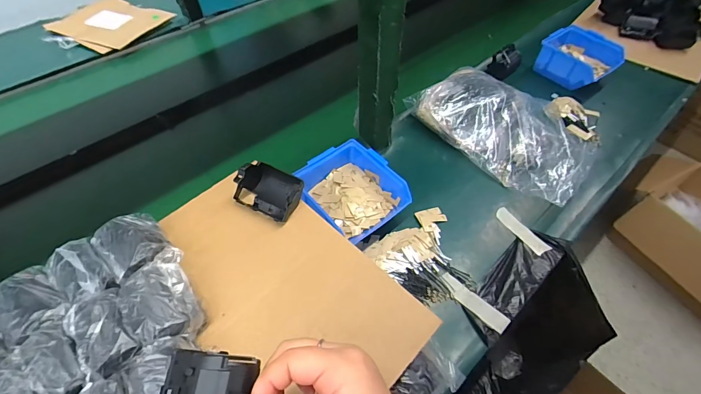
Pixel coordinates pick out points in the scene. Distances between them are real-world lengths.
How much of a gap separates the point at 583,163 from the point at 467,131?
0.632ft

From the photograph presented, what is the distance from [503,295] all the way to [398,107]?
0.378 m

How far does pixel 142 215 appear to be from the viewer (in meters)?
0.379

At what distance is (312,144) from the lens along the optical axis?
65.0cm

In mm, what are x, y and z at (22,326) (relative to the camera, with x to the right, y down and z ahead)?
(-284, 112, 296)

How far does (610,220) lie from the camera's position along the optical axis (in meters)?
1.358

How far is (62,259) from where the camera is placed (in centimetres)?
32.9

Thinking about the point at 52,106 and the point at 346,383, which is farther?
the point at 52,106

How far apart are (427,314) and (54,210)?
61.7cm

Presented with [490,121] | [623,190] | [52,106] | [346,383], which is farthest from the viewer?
[623,190]

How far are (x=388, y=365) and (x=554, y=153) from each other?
45.7cm

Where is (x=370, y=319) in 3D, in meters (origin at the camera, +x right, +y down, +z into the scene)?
(0.020, 0.119, 0.333)

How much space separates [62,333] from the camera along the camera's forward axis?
288mm

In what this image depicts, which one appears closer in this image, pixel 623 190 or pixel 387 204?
pixel 387 204

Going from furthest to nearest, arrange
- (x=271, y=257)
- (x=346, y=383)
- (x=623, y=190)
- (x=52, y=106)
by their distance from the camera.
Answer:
(x=623, y=190) > (x=52, y=106) > (x=271, y=257) > (x=346, y=383)

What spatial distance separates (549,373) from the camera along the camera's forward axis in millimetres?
629

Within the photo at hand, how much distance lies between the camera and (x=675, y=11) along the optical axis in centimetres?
82.3

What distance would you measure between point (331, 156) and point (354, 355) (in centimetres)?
36.1

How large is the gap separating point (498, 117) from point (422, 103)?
0.129m

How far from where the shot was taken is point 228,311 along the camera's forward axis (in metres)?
0.340

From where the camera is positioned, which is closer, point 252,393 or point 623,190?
point 252,393

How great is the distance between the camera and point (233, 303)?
34.5 centimetres

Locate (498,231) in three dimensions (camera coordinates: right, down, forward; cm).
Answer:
(22.0, 5.2, 51.2)
